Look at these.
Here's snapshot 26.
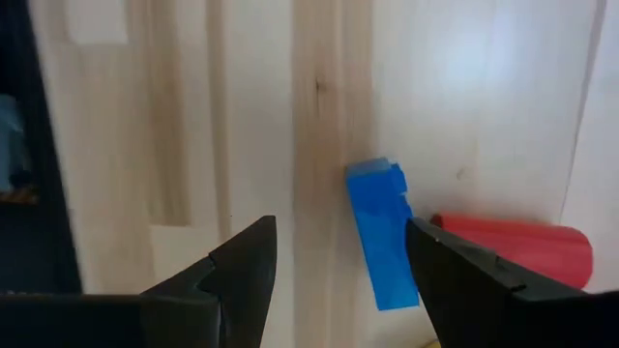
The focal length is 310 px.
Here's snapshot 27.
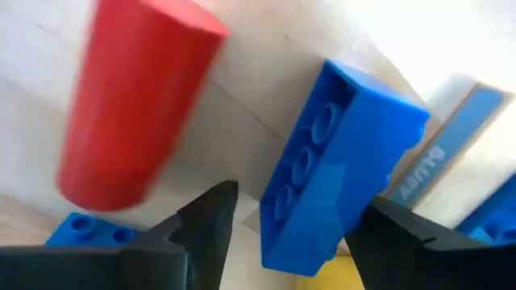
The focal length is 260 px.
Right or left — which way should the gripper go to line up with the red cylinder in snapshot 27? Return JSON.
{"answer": "left"}

